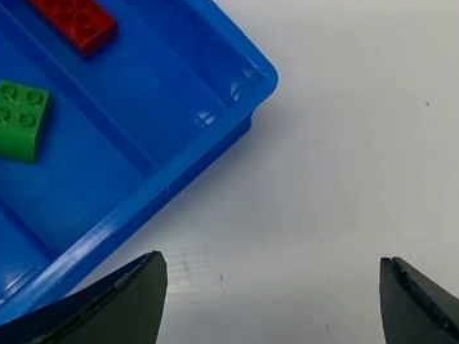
**Gripper shoves the red brick at <67, 5> sideways, camera view: which way does it go, right or left?**
left

**With pixel columns counted from the left edge, is the centre column minus the green brick at <17, 120>'s column positive or negative?**
positive

**Compared with the spot now at the image centre, does the green brick at <17, 120> slip out of the picture earlier or later when the camera turns right?**
earlier

